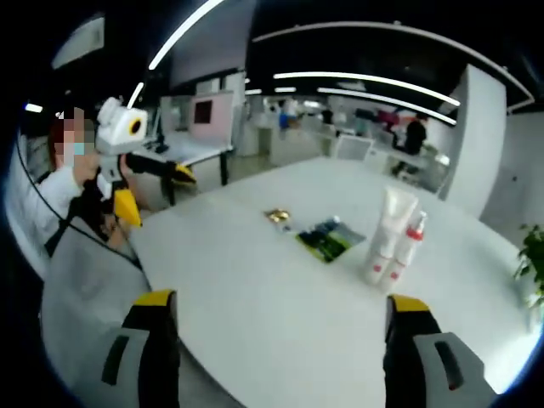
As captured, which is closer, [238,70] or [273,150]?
[238,70]

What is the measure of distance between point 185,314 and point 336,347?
0.25m

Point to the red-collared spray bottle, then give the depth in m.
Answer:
(410,239), 0.259 m

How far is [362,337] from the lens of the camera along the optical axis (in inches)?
8.60

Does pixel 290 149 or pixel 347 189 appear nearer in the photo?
pixel 347 189

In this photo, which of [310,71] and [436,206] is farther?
[310,71]

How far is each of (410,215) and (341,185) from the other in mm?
516

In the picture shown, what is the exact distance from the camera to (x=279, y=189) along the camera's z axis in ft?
2.22

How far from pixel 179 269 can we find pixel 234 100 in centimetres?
62.5

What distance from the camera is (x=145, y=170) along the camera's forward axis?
0.748 feet

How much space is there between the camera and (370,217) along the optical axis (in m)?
0.54

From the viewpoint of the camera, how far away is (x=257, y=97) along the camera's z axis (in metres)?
4.30

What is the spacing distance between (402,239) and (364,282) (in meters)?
0.12

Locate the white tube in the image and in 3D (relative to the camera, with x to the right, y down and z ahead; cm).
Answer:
(395, 218), at (19.5, 1.1, 26.9)

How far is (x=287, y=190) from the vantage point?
67.1cm

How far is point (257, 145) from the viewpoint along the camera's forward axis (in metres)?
3.44

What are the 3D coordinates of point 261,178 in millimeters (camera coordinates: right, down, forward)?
(-92, -149, 769)

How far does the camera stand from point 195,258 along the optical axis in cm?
34.8

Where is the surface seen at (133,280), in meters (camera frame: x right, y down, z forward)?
(-0.315, 0.143, 0.265)
